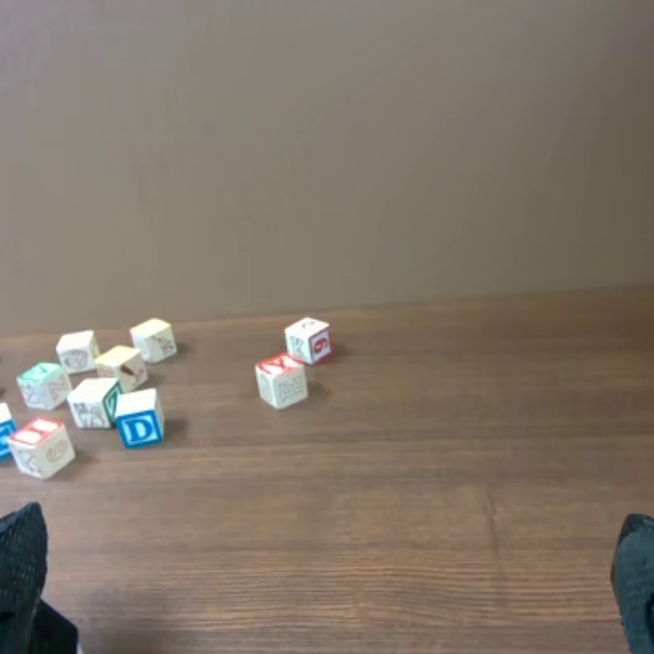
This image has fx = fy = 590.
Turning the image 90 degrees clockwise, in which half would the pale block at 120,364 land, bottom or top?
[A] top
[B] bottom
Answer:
[A]
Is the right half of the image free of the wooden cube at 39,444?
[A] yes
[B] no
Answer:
[A]
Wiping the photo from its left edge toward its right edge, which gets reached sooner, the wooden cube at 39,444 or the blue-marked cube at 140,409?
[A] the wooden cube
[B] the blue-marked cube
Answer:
[A]
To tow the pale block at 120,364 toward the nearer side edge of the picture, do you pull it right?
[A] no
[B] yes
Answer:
[A]
